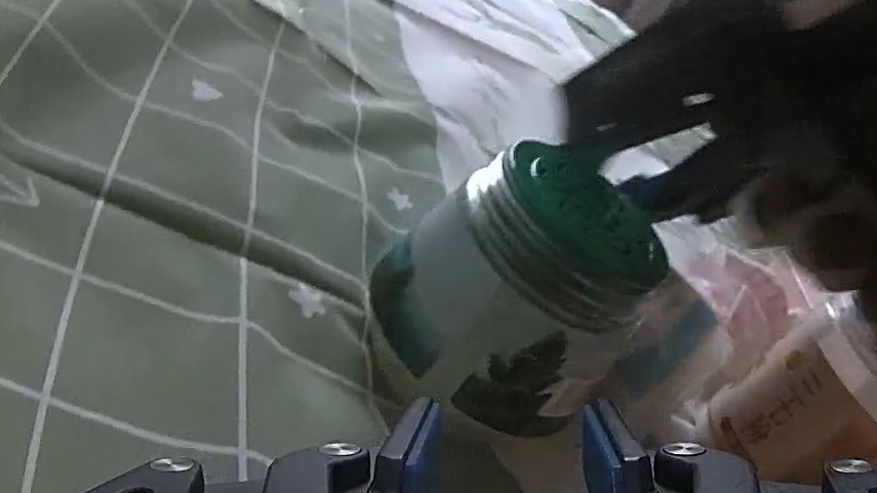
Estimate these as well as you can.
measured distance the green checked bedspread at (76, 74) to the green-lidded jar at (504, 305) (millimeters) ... 170
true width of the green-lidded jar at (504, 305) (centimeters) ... 9
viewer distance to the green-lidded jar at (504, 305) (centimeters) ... 22
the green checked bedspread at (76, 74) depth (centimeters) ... 24
